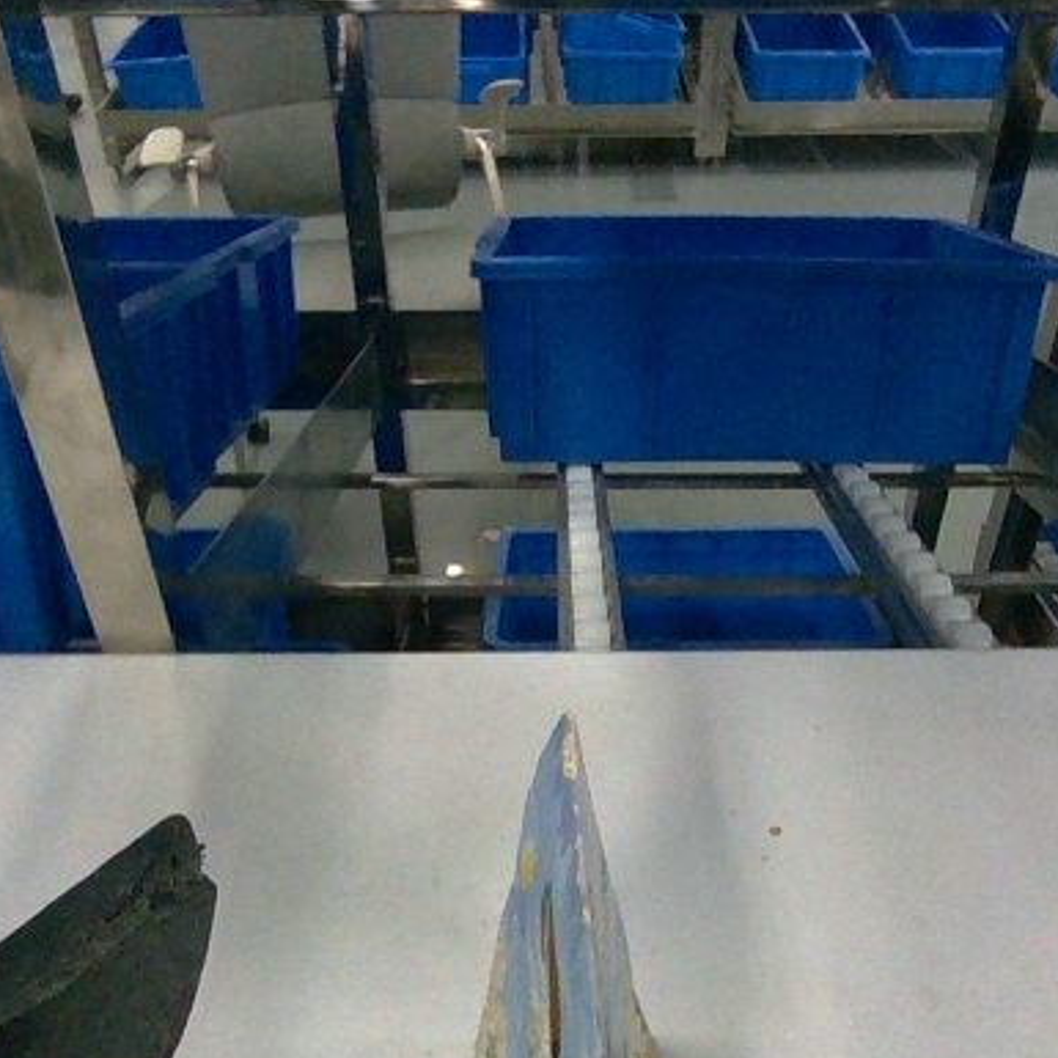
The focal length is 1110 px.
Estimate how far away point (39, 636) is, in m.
0.598
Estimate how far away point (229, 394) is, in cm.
93.0
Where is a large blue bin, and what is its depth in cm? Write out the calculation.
Position in the image: (647, 336)
Edge pixels: (485, 338), (1031, 338)
Span in the image = 1031 − 485 = 546 px
Actual span ≈ 43.7 cm
Depth = focal length × actual span / span in the image = 1110 × 43.7 / 546 = 88.8 cm
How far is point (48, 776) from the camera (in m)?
0.470
